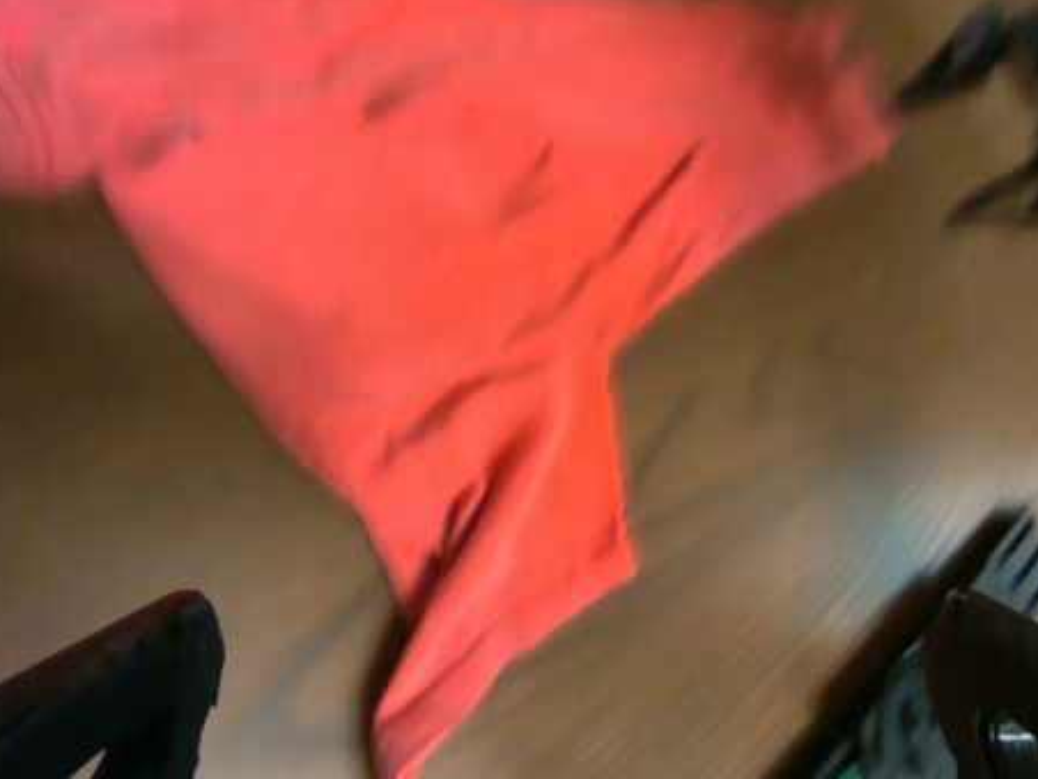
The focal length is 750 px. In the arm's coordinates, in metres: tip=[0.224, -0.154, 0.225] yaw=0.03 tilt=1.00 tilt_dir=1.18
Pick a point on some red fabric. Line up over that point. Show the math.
Red fabric: at (425, 162)
Where the gripper would land: (233, 668)
Error right in the image ≈ 0.050 m
Error up in the image ≈ 0.251 m
Image right, in the arm's axes = (cos(yaw), sin(yaw)) = (cos(0.03), sin(0.03)) = (1.000, 0.030)
Image up, in the arm's axes = (-sin(yaw), cos(yaw)) = (-0.030, 1.000)
Move = error right × image right + error up × image up = 0.050 × (1.000, 0.030) + 0.251 × (-0.030, 1.000) = (0.042, 0.253) m
Target = tip + move = (0.224, -0.154) + (0.042, 0.253) = (0.266, 0.099) m
Distance to move = √(0.042² + 0.253²) = 0.256 m
Lined up already (within 0.02 m)? 0.256 ≥ 0.02, so no
